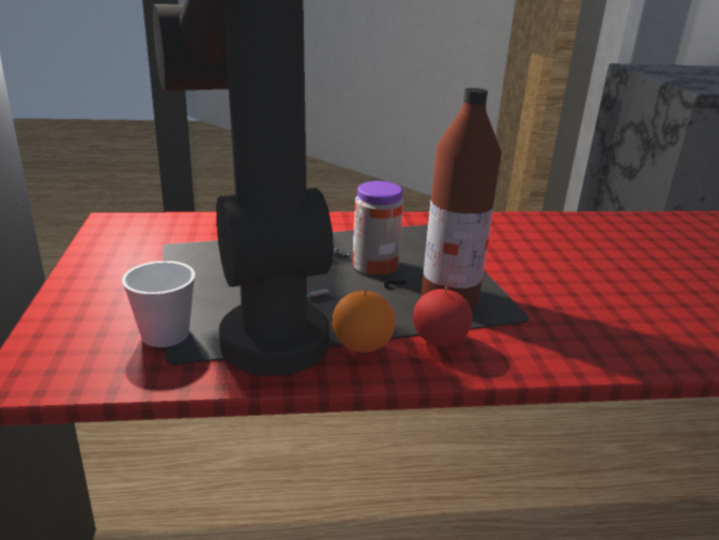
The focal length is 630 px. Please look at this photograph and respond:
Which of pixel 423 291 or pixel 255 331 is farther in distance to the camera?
pixel 423 291

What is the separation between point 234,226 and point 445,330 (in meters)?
0.30

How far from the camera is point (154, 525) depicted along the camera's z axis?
1.61m

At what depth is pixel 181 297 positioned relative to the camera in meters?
0.79

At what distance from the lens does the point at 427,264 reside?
0.93 meters

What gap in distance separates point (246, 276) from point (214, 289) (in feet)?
0.85

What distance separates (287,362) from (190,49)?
1.346 feet

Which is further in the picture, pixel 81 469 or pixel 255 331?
pixel 81 469

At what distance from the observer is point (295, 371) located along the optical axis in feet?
2.54

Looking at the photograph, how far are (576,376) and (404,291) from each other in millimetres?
286

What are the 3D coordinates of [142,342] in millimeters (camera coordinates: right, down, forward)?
(-285, 95, 830)

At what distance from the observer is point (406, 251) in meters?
1.11

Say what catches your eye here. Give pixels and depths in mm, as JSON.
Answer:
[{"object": "jar", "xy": [378, 228], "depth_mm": 976}, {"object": "cup", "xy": [162, 309], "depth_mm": 782}, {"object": "bottle", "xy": [462, 201], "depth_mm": 854}]

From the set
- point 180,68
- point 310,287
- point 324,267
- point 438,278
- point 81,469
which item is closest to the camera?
point 324,267

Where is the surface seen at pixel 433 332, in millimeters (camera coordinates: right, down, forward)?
(96, 81, 815)

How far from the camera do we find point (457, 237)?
0.88 m

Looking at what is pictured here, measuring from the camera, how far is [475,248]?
889 mm

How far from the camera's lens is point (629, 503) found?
175.9 centimetres
